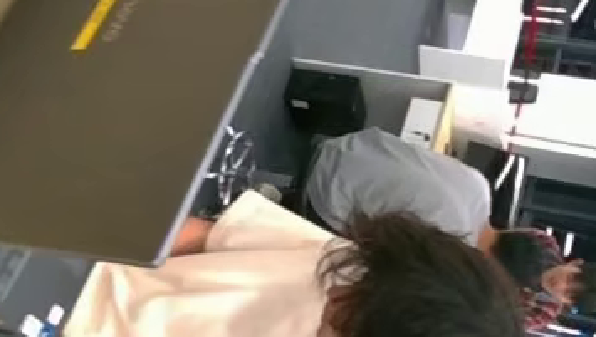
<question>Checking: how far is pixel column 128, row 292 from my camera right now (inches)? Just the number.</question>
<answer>38.8</answer>
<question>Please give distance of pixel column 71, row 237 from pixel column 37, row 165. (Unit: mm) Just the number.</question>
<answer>72</answer>
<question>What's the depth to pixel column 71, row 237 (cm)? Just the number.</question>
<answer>36.9</answer>
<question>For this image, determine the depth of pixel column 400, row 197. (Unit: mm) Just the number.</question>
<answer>2360</answer>
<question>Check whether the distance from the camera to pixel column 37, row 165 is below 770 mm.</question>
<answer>Yes</answer>
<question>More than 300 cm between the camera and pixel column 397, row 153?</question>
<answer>No</answer>
